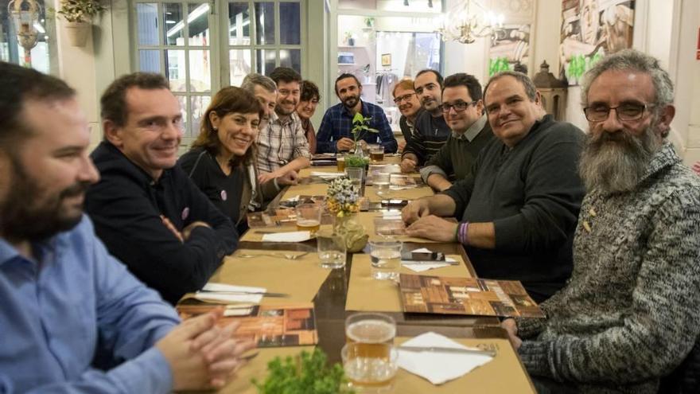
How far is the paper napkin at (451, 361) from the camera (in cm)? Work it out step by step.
Edge pixels: (396, 363), (493, 357)
Real size across the line of sight ≈ 20.2 cm
Size in pixels = √((493 - 396)² + (363 - 357)²) = 97 px
Focal length ≈ 600 px
Depth = focal length · real size / size in pixels = 600 · 20.2 / 97 = 124.9 cm
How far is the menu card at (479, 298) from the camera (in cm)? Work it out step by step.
Edge pixels: (398, 295), (536, 302)
Real size across the line of sight ≈ 37.6 cm
Size in pixels = √((536 - 398)² + (302 - 295)²) = 138 px
Depth = focal length · real size / size in pixels = 600 · 37.6 / 138 = 163.5 cm
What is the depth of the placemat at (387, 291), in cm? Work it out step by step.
Edge pixels: (349, 275), (471, 276)
Real size across the line of sight ≈ 35.0 cm
Size in pixels = √((471 - 349)² + (276 - 275)²) = 122 px
Depth = focal length · real size / size in pixels = 600 · 35.0 / 122 = 172.1 cm
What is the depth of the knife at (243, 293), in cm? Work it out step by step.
Edge pixels: (201, 291), (287, 295)
Real size across the line of sight ≈ 24.2 cm
Size in pixels = √((287 - 201)² + (295 - 291)²) = 86 px
Depth = focal length · real size / size in pixels = 600 · 24.2 / 86 = 168.8 cm
